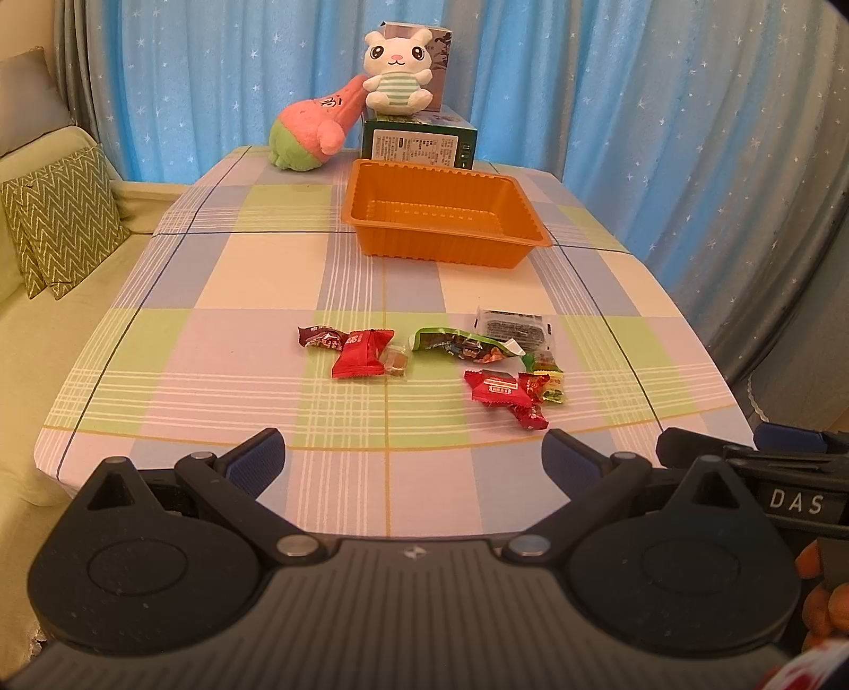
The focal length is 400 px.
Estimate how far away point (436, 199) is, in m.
0.63
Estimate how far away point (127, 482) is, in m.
0.07
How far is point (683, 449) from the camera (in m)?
0.14
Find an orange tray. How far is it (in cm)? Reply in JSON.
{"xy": [405, 209], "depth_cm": 61.9}
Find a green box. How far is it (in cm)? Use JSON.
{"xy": [443, 140], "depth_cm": 64.6}
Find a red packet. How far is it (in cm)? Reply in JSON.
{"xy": [364, 346], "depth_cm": 36.1}
